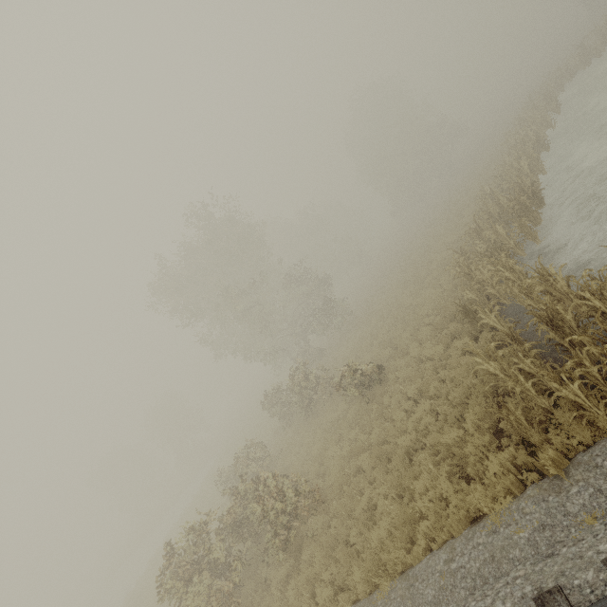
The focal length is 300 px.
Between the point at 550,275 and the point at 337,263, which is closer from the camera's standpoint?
the point at 550,275

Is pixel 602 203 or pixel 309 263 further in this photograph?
pixel 309 263

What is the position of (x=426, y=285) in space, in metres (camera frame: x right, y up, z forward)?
(7.41, 1.12, 18.31)

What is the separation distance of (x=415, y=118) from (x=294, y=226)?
74.4 ft

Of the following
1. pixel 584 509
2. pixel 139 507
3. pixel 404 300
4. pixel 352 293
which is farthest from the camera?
pixel 139 507

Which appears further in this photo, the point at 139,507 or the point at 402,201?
the point at 139,507

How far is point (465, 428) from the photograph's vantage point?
330 inches

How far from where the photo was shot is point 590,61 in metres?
25.1

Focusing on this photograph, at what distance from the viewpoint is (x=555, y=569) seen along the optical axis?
13.9ft

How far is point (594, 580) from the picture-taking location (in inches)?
151

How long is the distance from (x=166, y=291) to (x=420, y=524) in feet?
76.7

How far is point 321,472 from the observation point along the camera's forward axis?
40.4 feet

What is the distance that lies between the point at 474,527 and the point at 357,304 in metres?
26.4

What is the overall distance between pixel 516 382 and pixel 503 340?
3.29m

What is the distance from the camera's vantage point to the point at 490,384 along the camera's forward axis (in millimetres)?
7570

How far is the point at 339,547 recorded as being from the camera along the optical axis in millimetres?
8523

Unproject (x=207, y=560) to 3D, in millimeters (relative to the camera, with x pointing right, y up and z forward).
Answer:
(-3107, -8281, 9797)

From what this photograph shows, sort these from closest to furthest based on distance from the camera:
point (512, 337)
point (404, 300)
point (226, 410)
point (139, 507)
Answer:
point (512, 337) < point (404, 300) < point (139, 507) < point (226, 410)

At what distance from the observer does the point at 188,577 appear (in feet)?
32.1
